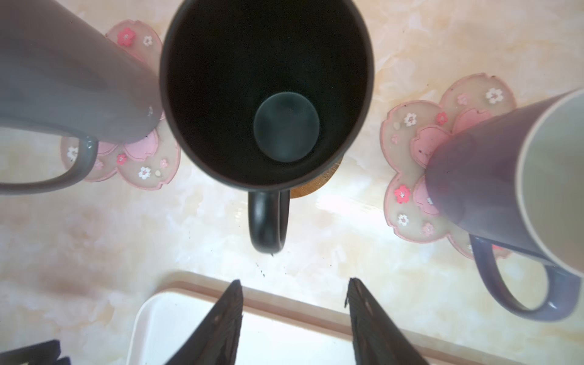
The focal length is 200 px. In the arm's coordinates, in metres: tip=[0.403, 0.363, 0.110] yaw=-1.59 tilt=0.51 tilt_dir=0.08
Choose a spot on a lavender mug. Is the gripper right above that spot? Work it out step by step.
Lavender mug: pixel (505, 174)
Spot straight below the gripper: (299, 239)
Error right in the image ≈ 0.105 m
Error up in the image ≈ 0.052 m
Image right, in the arm's axes = (cos(yaw), sin(yaw)) = (cos(-1.59), sin(-1.59)) = (-0.019, -1.000)
Image up, in the arm's axes = (-sin(yaw), cos(yaw)) = (1.000, -0.019)
Move = error right × image right + error up × image up = 0.105 × (-0.019, -1.000) + 0.052 × (1.000, -0.019) = (0.050, -0.106) m
Target = tip + move = (0.403, 0.363) + (0.050, -0.106) = (0.453, 0.257) m
Distance to move = √(0.050² + (-0.106)²) = 0.117 m
Lined up (within 0.02 m)? 0.117 ≥ 0.02, so no
